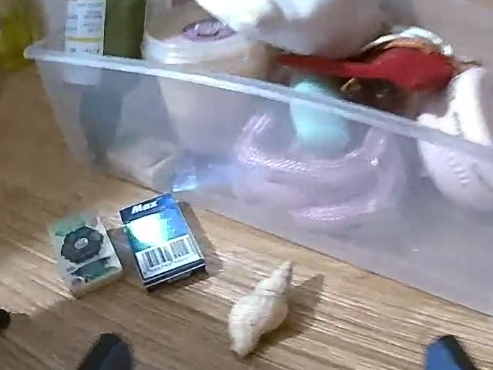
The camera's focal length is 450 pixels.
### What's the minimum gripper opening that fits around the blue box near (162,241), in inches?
It measures about 1.1 inches.

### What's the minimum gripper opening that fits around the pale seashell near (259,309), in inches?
It measures about 0.7 inches.

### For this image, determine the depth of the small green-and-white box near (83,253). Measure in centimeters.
About 17.2 centimeters from the camera.

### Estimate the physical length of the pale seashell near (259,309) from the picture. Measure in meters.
I make the pale seashell near (259,309) about 0.032 meters.

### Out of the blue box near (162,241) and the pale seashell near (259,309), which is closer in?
The pale seashell sits closer.

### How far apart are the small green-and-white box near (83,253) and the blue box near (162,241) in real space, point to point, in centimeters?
approx 3.5 centimeters

